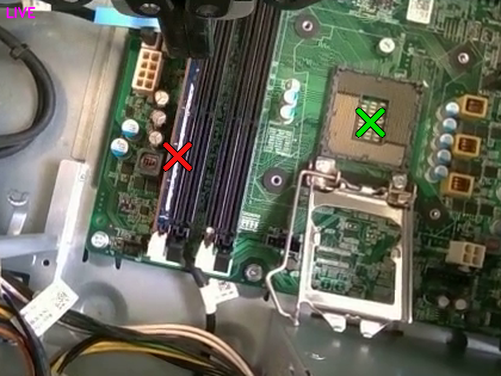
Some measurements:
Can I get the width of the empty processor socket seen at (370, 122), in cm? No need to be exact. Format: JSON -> {"value_cm": 4}
